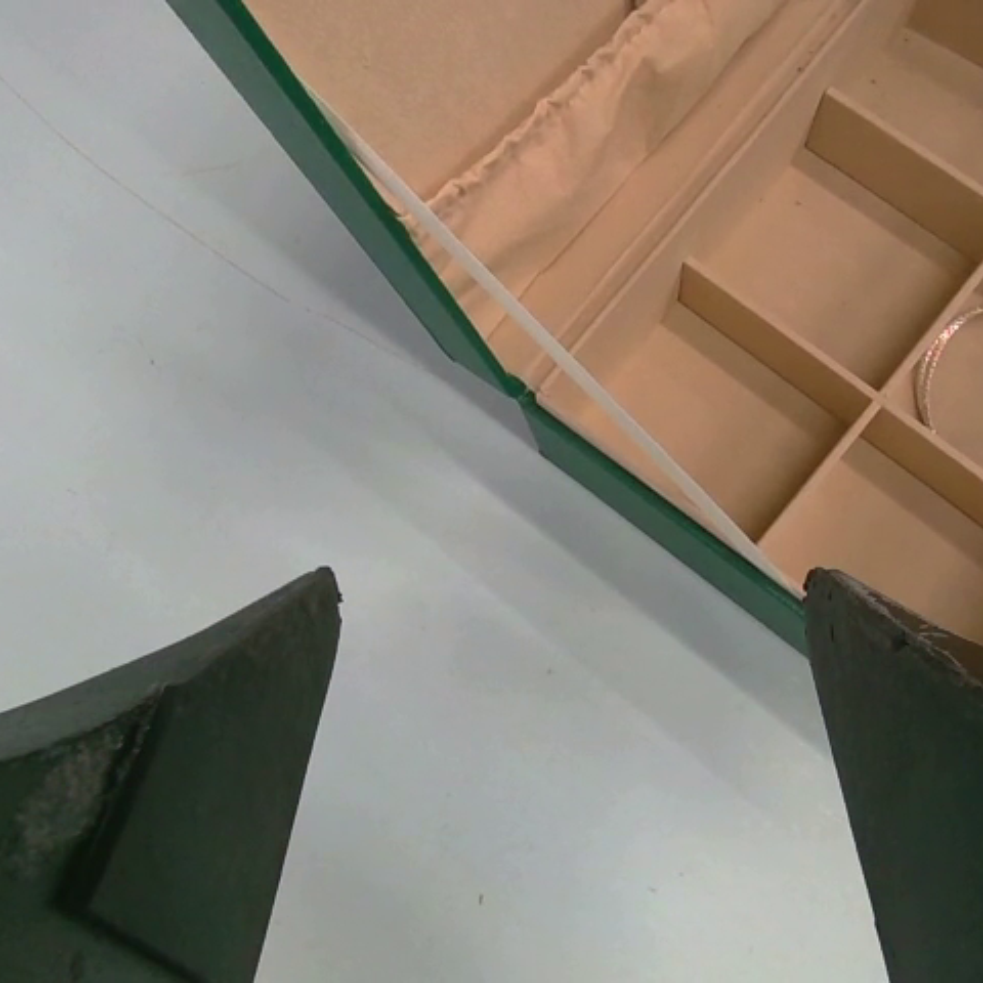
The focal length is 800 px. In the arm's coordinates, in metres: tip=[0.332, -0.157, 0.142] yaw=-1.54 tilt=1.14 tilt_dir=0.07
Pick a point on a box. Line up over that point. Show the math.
Box: pixel (740, 199)
Where the gripper would land: (606, 646)
Offset right in the image ≈ 0.051 m
Offset up in the image ≈ 0.148 m
Image right, in the arm's axes = (cos(yaw), sin(yaw)) = (cos(-1.54), sin(-1.54)) = (0.031, -1.000)
Image up, in the arm's axes = (-sin(yaw), cos(yaw)) = (1.000, 0.031)
Move = offset right × image right + offset up × image up = 0.051 × (0.031, -1.000) + 0.148 × (1.000, 0.031) = (0.150, -0.046) m
Goal = tip + move = (0.332, -0.157) + (0.150, -0.046) = (0.482, -0.203) m
Distance to move = √(0.150² + (-0.046)²) = 0.157 m
Lined up before the move (within 0.02 m)? 0.157 ≥ 0.02, so no
